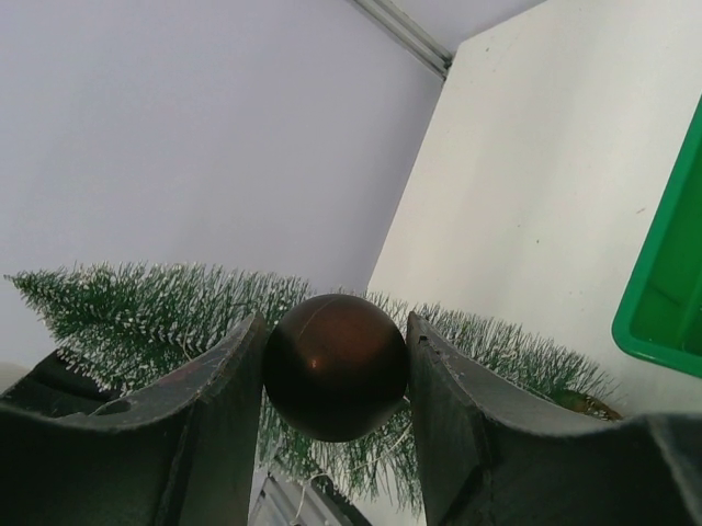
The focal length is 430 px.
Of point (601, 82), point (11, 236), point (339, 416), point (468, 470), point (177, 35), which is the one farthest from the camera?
point (177, 35)

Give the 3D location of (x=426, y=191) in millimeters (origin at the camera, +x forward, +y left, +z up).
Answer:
(640, -112, 112)

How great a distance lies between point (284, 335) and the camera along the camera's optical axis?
5.06 inches

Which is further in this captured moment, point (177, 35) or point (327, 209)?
point (327, 209)

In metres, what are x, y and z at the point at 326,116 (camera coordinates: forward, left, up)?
(0.692, 0.040, 0.242)

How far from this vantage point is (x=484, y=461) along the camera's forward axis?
64mm

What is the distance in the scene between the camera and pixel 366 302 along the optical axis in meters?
0.138

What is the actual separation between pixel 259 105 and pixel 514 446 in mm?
662

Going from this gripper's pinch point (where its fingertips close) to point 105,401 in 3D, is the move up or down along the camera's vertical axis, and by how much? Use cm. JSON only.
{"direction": "down", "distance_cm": 5.3}

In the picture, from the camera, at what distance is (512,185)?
50.1cm

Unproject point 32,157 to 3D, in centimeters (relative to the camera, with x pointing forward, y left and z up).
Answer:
(51.3, 38.5, 13.2)

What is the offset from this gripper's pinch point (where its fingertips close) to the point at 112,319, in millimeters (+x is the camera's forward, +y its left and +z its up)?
(59, 113, -6)

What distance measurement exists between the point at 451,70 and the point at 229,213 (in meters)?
0.434

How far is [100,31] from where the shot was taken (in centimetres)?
53.5

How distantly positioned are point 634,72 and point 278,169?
1.521 ft

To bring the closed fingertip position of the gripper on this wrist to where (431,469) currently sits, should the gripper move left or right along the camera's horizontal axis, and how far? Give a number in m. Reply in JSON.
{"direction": "right", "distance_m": 0.022}

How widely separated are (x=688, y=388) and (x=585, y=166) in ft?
0.758

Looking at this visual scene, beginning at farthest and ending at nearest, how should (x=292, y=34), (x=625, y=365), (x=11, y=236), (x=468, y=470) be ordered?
(x=292, y=34) > (x=11, y=236) > (x=625, y=365) > (x=468, y=470)

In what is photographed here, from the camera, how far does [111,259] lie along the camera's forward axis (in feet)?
1.852

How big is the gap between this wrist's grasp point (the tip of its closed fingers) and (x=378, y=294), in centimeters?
49.0

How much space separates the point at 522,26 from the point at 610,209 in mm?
356

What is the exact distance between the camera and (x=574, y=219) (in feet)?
1.370

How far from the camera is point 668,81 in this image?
39.2 centimetres

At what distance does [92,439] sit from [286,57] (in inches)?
27.57

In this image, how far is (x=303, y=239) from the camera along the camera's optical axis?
69.2cm

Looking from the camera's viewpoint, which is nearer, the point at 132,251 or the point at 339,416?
the point at 339,416

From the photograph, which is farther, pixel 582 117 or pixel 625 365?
pixel 582 117
